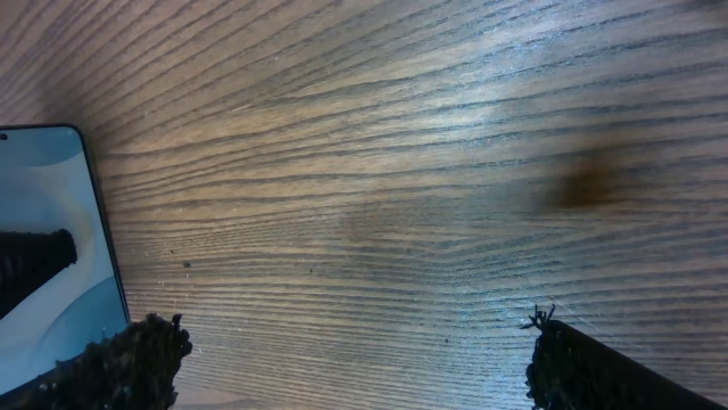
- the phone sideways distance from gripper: 178 mm left
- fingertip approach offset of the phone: 99 mm
